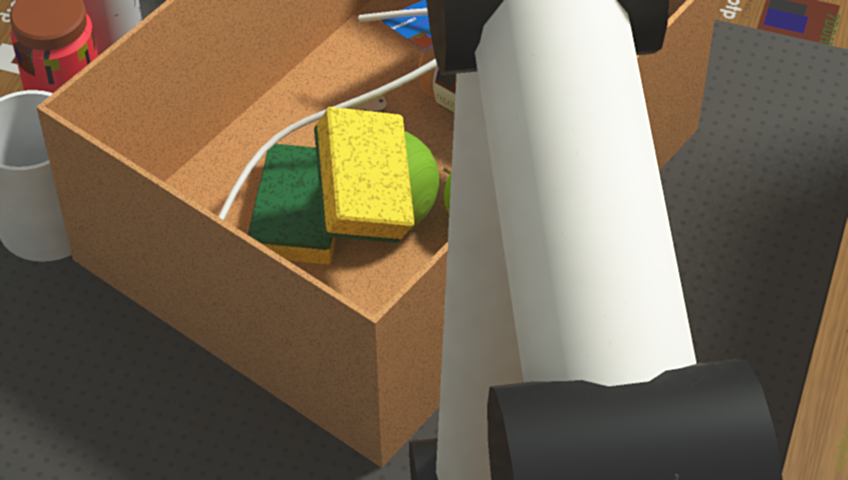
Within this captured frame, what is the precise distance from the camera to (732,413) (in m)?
0.586

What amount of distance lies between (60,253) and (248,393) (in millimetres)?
193

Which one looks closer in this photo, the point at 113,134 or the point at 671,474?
the point at 671,474

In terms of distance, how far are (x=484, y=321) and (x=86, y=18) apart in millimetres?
635

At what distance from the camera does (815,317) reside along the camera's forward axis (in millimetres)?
1431

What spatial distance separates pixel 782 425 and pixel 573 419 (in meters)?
0.817

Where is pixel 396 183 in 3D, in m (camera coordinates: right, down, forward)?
(-0.019, -0.040, 1.376)

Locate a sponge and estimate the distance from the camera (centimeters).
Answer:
(291, 206), 146.6 centimeters

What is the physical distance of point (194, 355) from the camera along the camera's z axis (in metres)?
1.414

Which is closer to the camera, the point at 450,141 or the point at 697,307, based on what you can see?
the point at 697,307

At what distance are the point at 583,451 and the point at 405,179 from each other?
2.663 feet

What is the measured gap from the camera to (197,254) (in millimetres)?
1323

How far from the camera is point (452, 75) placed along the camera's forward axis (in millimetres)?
1496

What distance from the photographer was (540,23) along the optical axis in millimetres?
666

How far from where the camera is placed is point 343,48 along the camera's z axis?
160.2cm

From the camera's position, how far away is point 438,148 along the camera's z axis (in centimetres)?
153.3

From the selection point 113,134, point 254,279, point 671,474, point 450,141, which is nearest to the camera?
point 671,474

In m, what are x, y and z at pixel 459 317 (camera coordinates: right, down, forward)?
(0.017, 0.037, 0.924)
